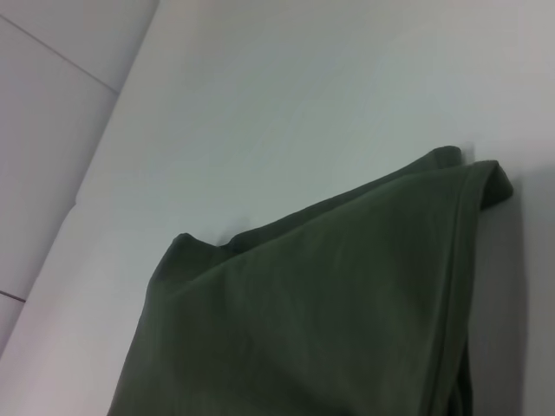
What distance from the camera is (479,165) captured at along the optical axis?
0.849ft

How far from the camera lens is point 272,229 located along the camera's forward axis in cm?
37.8

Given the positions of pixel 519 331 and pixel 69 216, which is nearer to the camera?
pixel 519 331

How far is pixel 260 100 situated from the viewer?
500 millimetres

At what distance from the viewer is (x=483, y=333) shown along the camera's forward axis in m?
0.226

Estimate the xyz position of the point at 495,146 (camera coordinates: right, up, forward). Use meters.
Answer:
(0.108, 0.032, 0.268)

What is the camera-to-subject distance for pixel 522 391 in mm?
204

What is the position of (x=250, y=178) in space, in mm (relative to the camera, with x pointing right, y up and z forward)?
(-27, 27, 441)

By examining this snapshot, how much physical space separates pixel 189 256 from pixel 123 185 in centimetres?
30.8

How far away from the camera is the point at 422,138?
0.310 meters

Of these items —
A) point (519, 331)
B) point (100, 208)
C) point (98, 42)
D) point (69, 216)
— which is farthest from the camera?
point (98, 42)

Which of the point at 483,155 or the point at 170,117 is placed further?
the point at 170,117

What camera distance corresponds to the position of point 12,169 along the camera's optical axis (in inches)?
31.79

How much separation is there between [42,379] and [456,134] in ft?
1.648

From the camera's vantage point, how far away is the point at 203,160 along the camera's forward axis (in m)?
0.534

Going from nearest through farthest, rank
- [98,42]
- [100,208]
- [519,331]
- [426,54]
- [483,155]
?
[519,331] → [483,155] → [426,54] → [100,208] → [98,42]

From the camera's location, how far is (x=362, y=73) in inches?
15.48

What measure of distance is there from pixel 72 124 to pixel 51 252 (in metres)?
0.235

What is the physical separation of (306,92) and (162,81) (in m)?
0.392

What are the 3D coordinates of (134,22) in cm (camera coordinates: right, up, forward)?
(-27.8, 35.7, 100.3)

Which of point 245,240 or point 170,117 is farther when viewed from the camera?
point 170,117

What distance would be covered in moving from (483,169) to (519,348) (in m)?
0.086
